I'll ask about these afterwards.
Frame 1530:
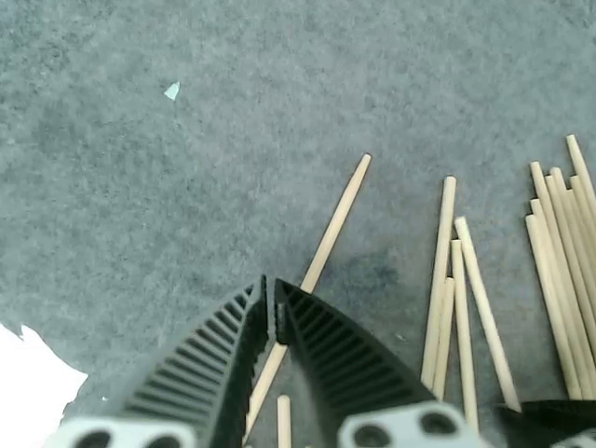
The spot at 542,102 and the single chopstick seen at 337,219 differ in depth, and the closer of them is the single chopstick seen at 337,219.
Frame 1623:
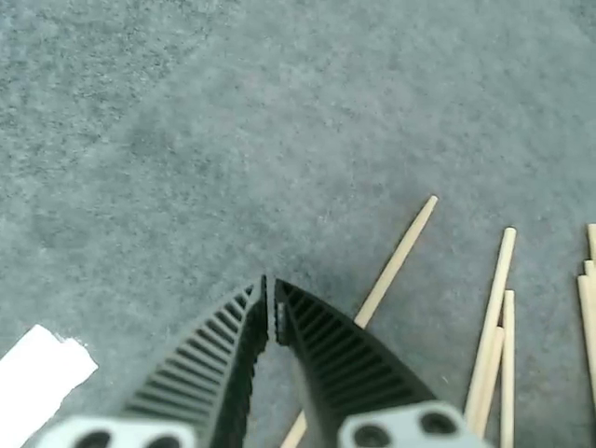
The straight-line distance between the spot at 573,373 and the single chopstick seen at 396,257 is 0.118 m.
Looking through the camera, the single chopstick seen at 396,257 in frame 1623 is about 0.209 m away.
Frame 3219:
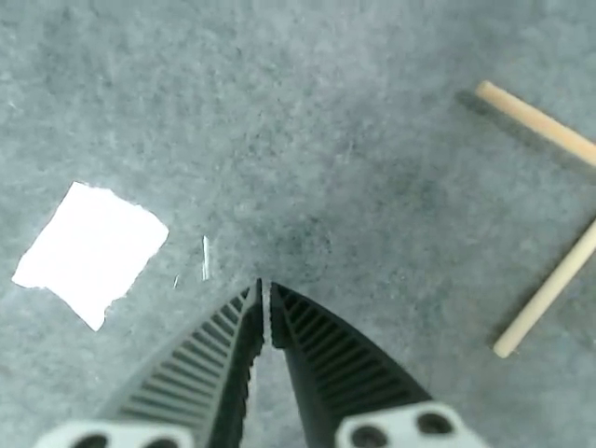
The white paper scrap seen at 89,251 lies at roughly 0.137 m from the camera.
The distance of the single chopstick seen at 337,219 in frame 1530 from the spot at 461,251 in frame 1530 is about 0.070 m.
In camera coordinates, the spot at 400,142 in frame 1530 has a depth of 0.220 m.
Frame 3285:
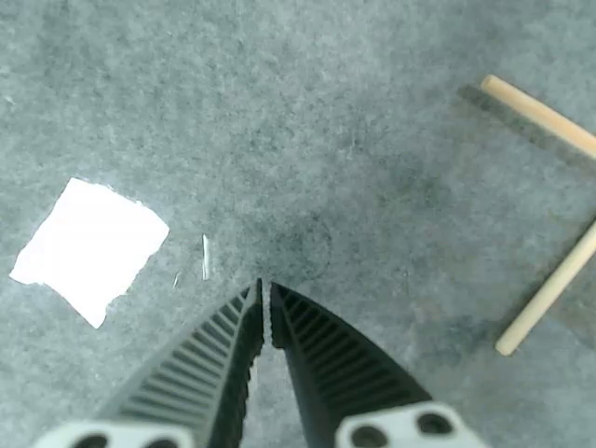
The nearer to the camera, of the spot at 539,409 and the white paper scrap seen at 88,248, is the white paper scrap seen at 88,248.
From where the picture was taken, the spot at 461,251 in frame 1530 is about 0.221 m away.
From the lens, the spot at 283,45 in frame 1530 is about 0.213 m away.
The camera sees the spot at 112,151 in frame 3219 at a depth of 0.131 m.
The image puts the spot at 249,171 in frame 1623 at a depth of 0.198 m.
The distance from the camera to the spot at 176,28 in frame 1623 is 0.200 m.
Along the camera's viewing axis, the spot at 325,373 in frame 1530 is 0.091 m out.
